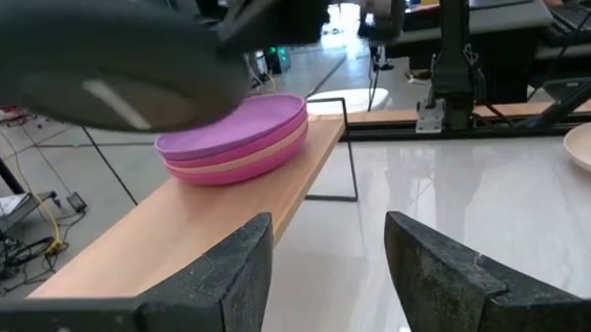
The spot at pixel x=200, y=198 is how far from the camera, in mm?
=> 398 mm
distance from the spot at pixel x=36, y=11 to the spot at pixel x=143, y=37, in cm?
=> 4.8 cm
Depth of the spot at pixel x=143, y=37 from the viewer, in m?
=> 0.191 m
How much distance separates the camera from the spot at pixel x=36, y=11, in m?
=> 0.170 m
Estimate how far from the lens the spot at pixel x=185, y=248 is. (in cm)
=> 32.9 cm
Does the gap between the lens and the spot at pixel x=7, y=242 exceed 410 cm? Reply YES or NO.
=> NO
